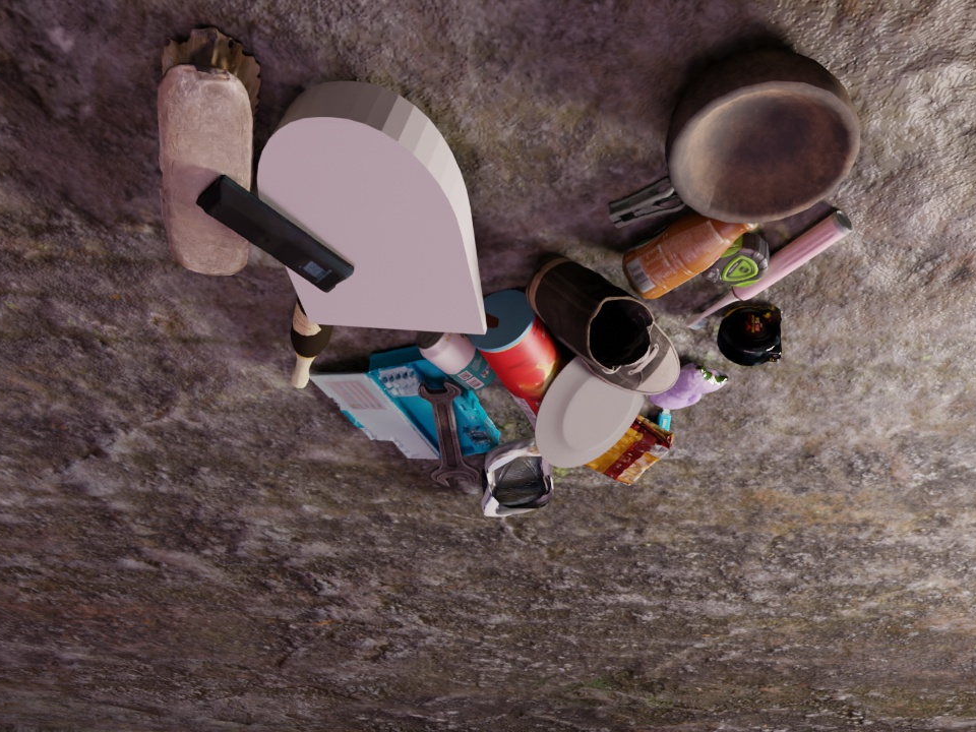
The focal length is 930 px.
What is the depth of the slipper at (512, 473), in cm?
132.0
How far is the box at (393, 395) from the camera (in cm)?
122.0
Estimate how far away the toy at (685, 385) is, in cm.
117.1
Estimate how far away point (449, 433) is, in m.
1.225
